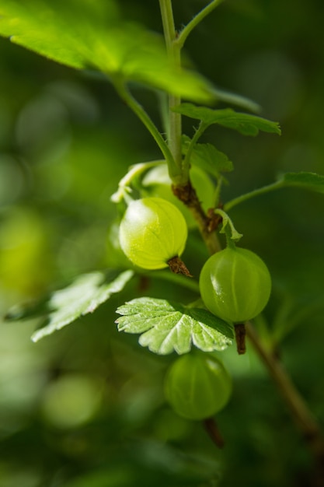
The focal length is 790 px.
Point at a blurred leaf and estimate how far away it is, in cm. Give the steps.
Position in the image: (73, 300)
Edge pixels: (9, 319), (132, 272)
Span in the image = sqrt((132 - 9)^2 + (319 - 272)^2) = 132 px
Actual span: about 2.9 cm
Distance = focal length * actual span / span in the image = 790 * 2.9 / 132 = 17.4 cm
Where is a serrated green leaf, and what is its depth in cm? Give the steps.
Position in the image: (173, 327)
Edge pixels: (117, 311), (232, 338)
Span in the image = sqrt((232 - 117)^2 + (338 - 311)^2) = 118 px
Actual span: about 2.2 cm
Distance = focal length * actual span / span in the image = 790 * 2.2 / 118 = 14.7 cm
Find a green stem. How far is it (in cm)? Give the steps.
Position in the image: (145, 120)
Edge pixels: (116, 80), (175, 166)
Span in the image = sqrt((175 - 116)^2 + (166 - 80)^2) = 104 px
Actual span: about 2.0 cm
Distance = focal length * actual span / span in the image = 790 * 2.0 / 104 = 15.2 cm
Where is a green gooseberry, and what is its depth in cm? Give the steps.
Position in the image: (235, 285)
Edge pixels: (227, 247), (243, 322)
Span in the image = sqrt((243 - 227)^2 + (322 - 247)^2) = 77 px
Actual span: about 1.5 cm
Distance = focal length * actual span / span in the image = 790 * 1.5 / 77 = 15.4 cm
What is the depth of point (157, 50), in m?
0.126
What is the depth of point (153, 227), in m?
0.153
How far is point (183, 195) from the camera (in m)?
0.157
